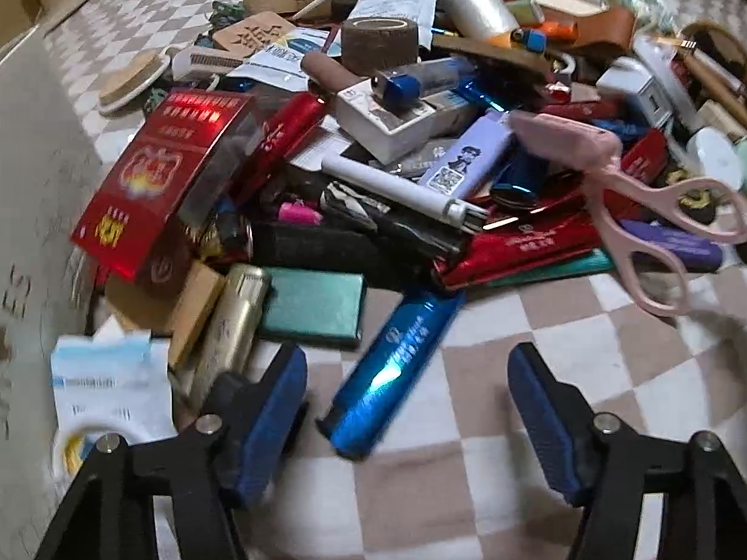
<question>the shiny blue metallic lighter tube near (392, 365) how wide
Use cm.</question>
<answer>Just about 2.1 centimeters.</answer>
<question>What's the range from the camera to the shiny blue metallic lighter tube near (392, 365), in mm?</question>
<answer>About 132 millimeters from the camera.</answer>
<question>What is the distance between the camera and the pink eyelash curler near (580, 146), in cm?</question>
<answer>Close to 13.7 centimeters.</answer>
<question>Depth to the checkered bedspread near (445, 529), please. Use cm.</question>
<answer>Roughly 10.1 centimeters from the viewpoint.</answer>
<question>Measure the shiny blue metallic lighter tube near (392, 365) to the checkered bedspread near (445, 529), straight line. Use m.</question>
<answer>They're about 0.064 meters apart.</answer>
